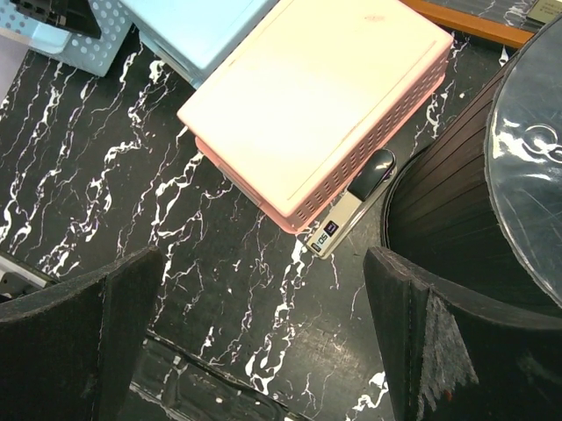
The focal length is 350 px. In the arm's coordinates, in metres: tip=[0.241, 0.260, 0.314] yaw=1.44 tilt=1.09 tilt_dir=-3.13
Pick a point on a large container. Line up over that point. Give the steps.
Large container: pixel (328, 76)
Where the gripper would land: (328, 270)
Gap right in the image: about 0.015 m
Gap up in the image: about 0.211 m
Image right, in the arm's axes = (cos(yaw), sin(yaw)) = (cos(1.44), sin(1.44)) = (0.130, 0.991)
Image up, in the arm's axes = (-sin(yaw), cos(yaw)) = (-0.991, 0.130)
Move = gap right * image right + gap up * image up = 0.015 * (0.130, 0.991) + 0.211 * (-0.991, 0.130) = (-0.207, 0.042) m
Goal = tip + move = (0.241, 0.260) + (-0.207, 0.042) = (0.034, 0.302) m
Length of the move = sqrt((-0.207)^2 + 0.042^2) = 0.211 m
Already lined up (within 0.02 m)? 0.211 >= 0.02, so no
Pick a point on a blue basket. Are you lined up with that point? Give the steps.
Blue basket: pixel (191, 34)
Where the gripper would land: (328, 270)
Gap right in the image: about -0.153 m
Gap up in the image: about 0.291 m
Image right, in the arm's axes = (cos(yaw), sin(yaw)) = (cos(1.44), sin(1.44)) = (0.130, 0.991)
Image up, in the arm's axes = (-sin(yaw), cos(yaw)) = (-0.991, 0.130)
Move = gap right * image right + gap up * image up = -0.153 * (0.130, 0.991) + 0.291 * (-0.991, 0.130) = (-0.308, -0.114) m
Goal = tip + move = (0.241, 0.260) + (-0.308, -0.114) = (-0.067, 0.146) m
Length of the move = sqrt((-0.308)^2 + (-0.114)^2) = 0.328 m
Lined up (within 0.02 m)? 0.328 >= 0.02, so no
